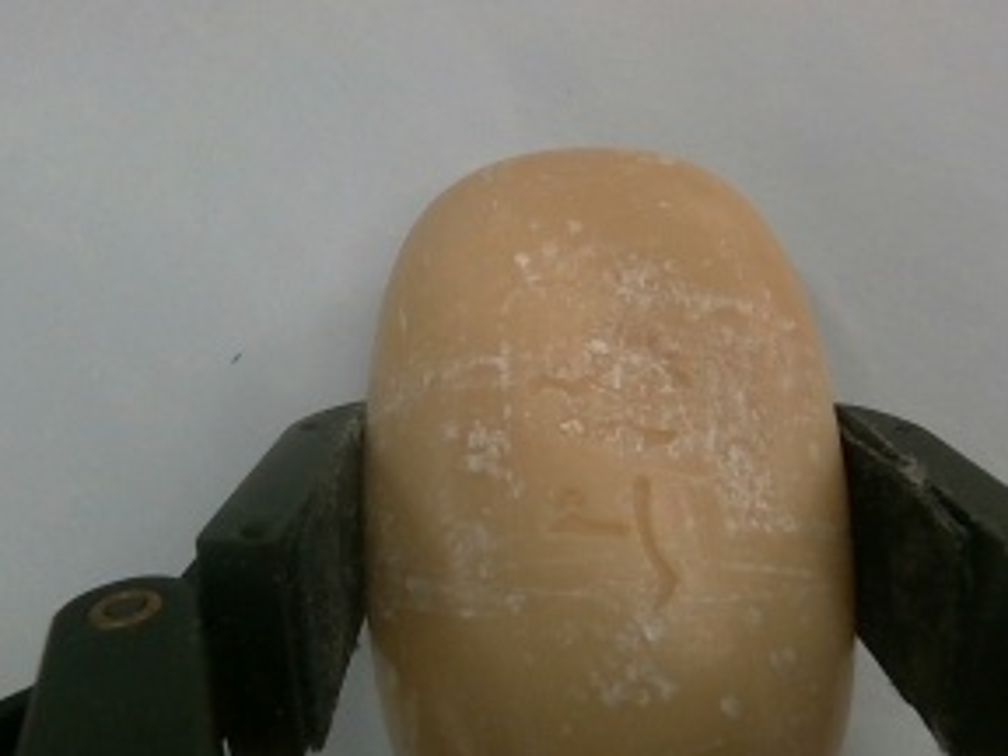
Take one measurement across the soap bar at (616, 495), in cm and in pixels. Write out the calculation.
Actual span ≈ 5.0 cm
Edges: (369, 495), (845, 495)
Apparent span = 845 − 369 = 476 px
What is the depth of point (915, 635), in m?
0.07
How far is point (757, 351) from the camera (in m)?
0.08
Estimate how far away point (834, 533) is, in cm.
7.9
